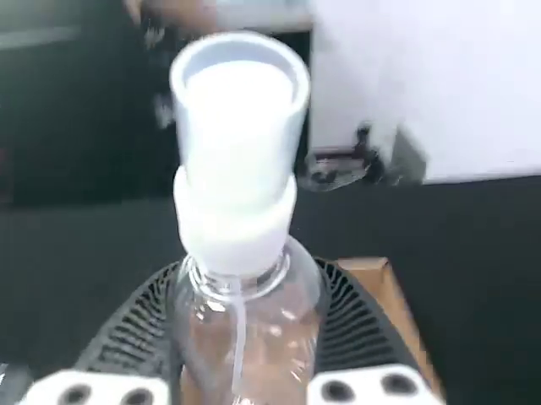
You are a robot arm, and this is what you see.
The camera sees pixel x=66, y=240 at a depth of 39.9 centimeters.
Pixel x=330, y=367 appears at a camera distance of 8.3 centimeters.
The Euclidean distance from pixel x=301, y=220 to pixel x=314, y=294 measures 30.1 centimeters.
